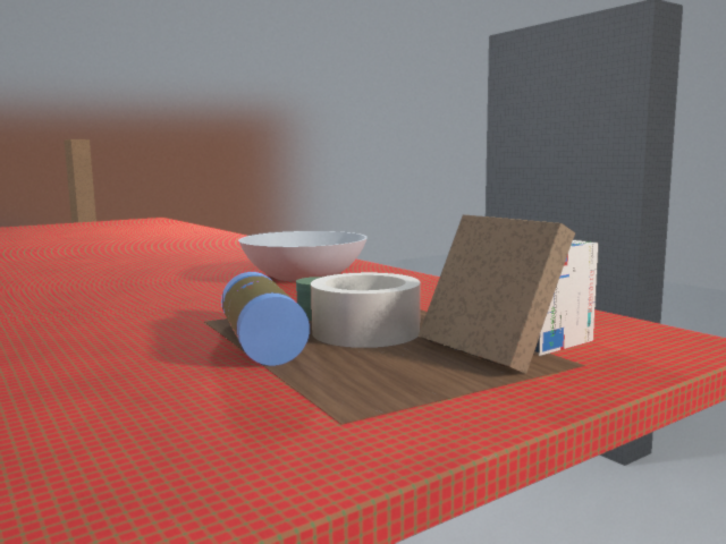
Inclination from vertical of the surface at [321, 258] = 31°
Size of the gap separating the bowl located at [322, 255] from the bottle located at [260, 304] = 141 millimetres
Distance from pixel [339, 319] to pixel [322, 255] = 271 millimetres
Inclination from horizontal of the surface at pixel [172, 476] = 0°
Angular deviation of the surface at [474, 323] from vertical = 27°
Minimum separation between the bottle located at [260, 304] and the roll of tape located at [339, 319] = 21 millimetres
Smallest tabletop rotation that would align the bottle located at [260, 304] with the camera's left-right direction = 71°
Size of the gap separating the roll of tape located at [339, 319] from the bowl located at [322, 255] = 173 millimetres
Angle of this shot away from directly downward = 80°
